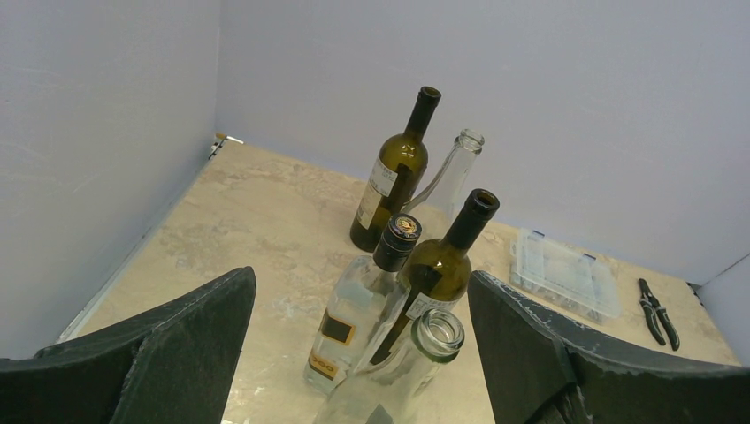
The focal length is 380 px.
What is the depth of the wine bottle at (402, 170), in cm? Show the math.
Actual span ≈ 7.1 cm
Endpoints: (376, 158), (419, 179)
Span in the image = √((419 - 376)² + (179 - 158)²) = 48 px
Depth = focal length · actual span / span in the image = 380 · 7.1 / 48 = 56.2 cm
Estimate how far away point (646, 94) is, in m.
0.655
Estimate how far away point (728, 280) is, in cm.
88.3
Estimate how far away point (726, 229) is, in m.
0.815
